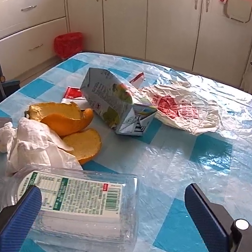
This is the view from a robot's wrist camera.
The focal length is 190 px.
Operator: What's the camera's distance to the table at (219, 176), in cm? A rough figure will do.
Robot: Approximately 20 cm
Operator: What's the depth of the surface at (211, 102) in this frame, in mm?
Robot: Approximately 288 mm
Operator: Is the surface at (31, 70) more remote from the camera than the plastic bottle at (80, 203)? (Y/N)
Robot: Y
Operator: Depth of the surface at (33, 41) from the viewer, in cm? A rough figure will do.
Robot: Approximately 121 cm
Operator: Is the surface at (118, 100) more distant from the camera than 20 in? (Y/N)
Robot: N
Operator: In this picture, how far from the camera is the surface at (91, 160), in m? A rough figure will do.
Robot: Approximately 0.21 m
